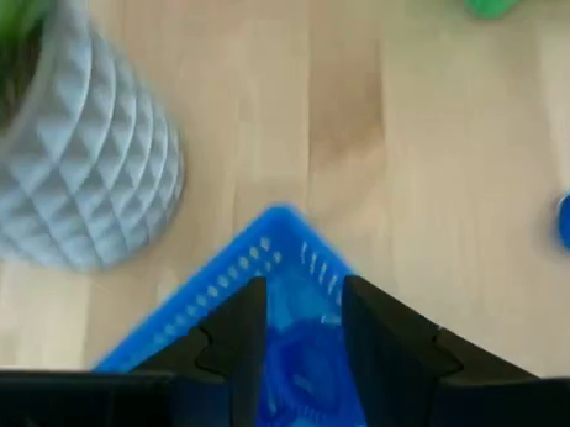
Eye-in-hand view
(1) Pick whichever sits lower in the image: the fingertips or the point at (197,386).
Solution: the point at (197,386)
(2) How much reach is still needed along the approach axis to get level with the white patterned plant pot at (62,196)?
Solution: 6.8 cm
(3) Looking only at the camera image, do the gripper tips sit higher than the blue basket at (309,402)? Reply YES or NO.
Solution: YES
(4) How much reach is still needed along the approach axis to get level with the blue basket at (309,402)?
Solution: 6.9 cm
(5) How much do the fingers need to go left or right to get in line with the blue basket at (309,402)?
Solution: right by 1.0 cm
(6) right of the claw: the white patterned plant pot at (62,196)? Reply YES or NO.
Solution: NO
